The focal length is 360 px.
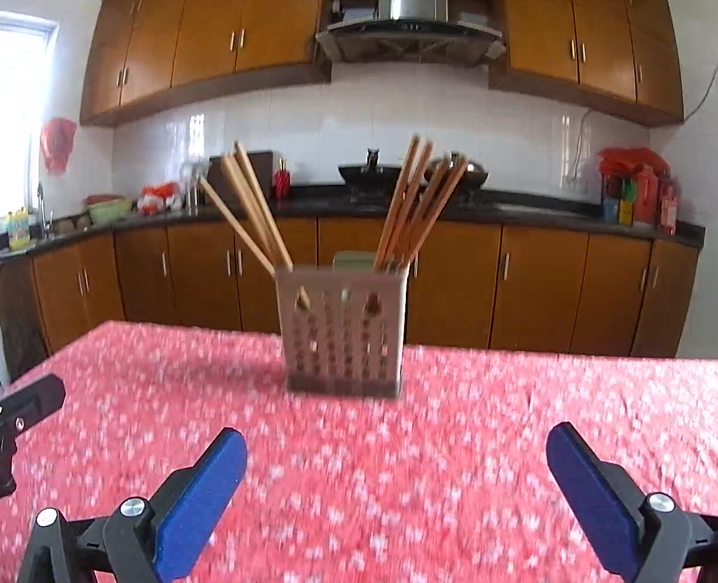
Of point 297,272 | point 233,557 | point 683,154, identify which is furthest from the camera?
point 683,154

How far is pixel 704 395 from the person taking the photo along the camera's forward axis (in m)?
0.316

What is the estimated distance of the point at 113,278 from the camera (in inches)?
62.37

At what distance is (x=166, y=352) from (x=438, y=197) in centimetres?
42.7

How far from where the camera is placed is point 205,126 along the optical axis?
1.917 m

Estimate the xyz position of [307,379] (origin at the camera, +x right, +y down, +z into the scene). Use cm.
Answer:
(-5.7, 9.4, 38.1)

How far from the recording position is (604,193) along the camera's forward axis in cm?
164.3

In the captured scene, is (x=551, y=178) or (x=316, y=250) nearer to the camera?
(x=316, y=250)

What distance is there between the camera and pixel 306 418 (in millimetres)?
339

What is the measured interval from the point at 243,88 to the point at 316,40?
21.84 inches

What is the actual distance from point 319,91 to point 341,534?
81.15 inches

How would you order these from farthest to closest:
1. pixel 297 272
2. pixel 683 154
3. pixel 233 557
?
pixel 683 154 > pixel 297 272 > pixel 233 557

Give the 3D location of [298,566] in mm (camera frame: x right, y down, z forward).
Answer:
(-44, 171, 178)

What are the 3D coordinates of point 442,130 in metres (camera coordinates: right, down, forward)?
(0.427, -0.880, 1.783)

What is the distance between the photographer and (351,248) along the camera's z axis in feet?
4.762

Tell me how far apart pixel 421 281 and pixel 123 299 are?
1.547m

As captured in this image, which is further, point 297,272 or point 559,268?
point 559,268

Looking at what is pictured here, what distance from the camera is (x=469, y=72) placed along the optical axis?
5.485 ft

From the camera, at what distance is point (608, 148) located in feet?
5.351

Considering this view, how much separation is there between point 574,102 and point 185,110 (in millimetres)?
2308

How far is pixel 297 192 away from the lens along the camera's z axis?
1.937 meters

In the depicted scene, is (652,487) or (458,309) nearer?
(652,487)

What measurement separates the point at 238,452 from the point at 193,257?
1615mm
